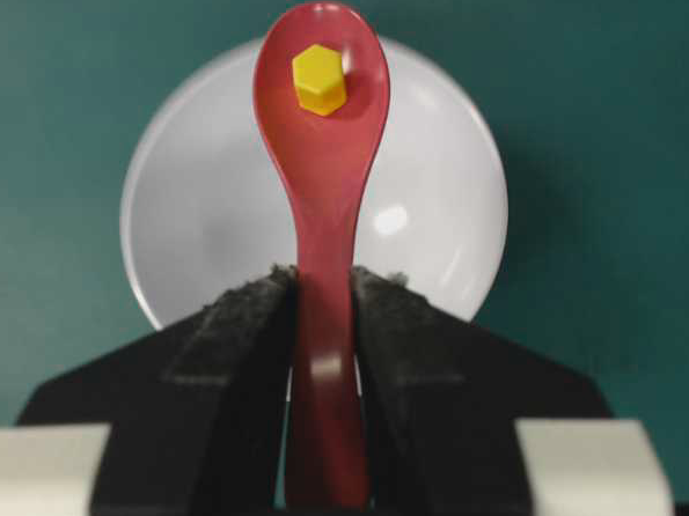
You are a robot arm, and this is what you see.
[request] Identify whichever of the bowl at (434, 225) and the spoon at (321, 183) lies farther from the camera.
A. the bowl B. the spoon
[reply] A.
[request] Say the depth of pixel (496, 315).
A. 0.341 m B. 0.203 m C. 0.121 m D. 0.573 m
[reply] A.
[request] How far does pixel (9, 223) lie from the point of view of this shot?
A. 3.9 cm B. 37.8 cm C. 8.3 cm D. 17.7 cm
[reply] B.
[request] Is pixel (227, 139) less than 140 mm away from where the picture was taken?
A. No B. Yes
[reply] A.
